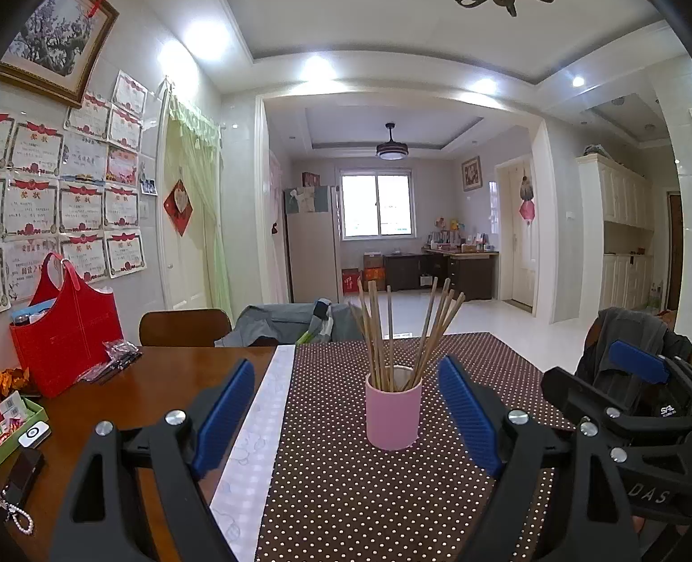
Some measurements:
| nearer to lens (the surface at [455, 212] / the dotted brown cloth @ [365, 494]) | dotted brown cloth @ [365, 494] |
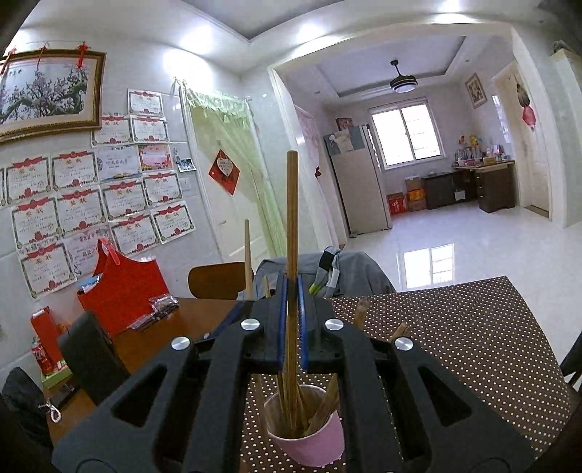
| nearer to lens (the surface at [399, 106] / the chair @ [214, 280]) | chair @ [214, 280] |
